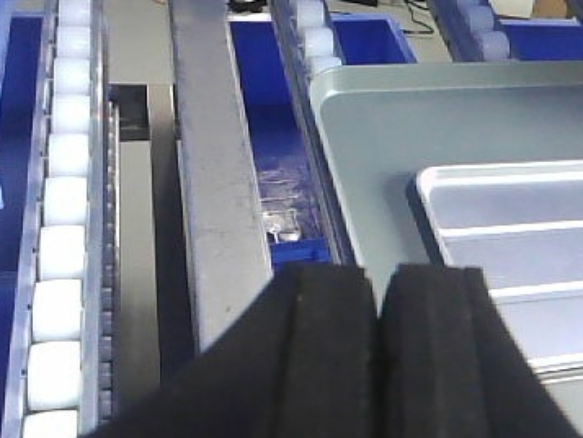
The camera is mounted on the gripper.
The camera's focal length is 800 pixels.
the spot at pixel 565,227 distance from lens ... 18 in
excess range of the larger tray at 515,108 relative to the spot at pixel 498,347 ... 17 in
3D distance between the spot at pixel 350,393 and the larger tray at 515,108 ... 19 in
the spot at pixel 360,311 depth value ... 4 in
range to the spot at pixel 40,147 ... 19 in
the spot at pixel 40,147 ↔ the spot at pixel 319,58 distance ... 8 in
the spot at pixel 350,393 z distance from camera ... 3 in
closest between the spot at pixel 319,58 and the spot at pixel 92,164 ... The spot at pixel 92,164
